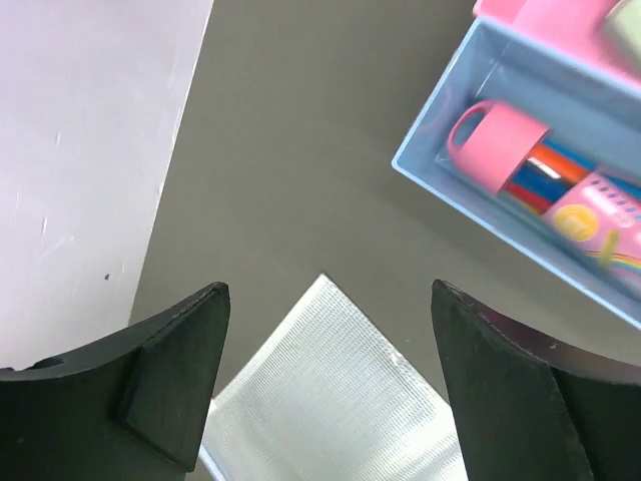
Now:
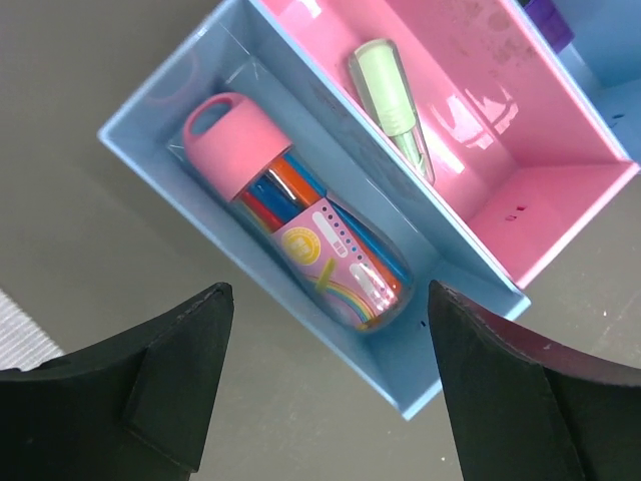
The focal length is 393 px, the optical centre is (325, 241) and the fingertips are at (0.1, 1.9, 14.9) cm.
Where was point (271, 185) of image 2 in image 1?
[533, 172]
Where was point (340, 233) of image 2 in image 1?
[618, 204]
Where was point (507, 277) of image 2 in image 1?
out of view
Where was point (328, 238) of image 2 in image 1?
[605, 211]
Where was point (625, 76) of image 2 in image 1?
out of view
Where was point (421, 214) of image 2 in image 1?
out of view
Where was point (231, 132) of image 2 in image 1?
[489, 135]
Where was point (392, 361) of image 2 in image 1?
out of view
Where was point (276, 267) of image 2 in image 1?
[552, 246]
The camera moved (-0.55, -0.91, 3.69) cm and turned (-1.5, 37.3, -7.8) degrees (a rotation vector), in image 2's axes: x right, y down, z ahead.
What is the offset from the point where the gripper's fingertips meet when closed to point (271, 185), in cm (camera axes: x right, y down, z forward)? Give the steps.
Same point in image 1: (533, 172)
Lens distortion: small
Corrected for the turn = (533, 172) rotated by (1.5, -37.3, 7.8) degrees = (268, 178)
Shift in y = 178 - 185 = -7 px, too small to triangulate
Estimated depth: about 17.8 cm
Right of the camera = (x - centre x) * depth / focal length = (271 - 325) * 17.8 / 393 = -2.4 cm
Down from the camera = (y - centre y) * depth / focal length = (185 - 241) * 17.8 / 393 = -2.5 cm
Offset = (right, down, depth) - fingertips = (-2.4, -2.5, 17.8) - (0.1, 1.9, 14.9) = (-2.5, -4.4, 2.9) cm
Between the fingers? no
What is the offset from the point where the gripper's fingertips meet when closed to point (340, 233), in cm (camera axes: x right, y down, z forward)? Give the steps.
Same point in image 1: (618, 204)
Lens distortion: small, but the point shifts too little to triangulate reliably
Estimated depth: about 18.2 cm
Right of the camera = (x - centre x) * depth / focal length = (340 - 325) * 18.2 / 393 = 0.7 cm
Down from the camera = (y - centre y) * depth / focal length = (233 - 241) * 18.2 / 393 = -0.4 cm
Offset = (right, down, depth) - fingertips = (0.7, -0.4, 18.2) - (0.1, 1.9, 14.9) = (0.6, -2.3, 3.3) cm
Between the fingers? no
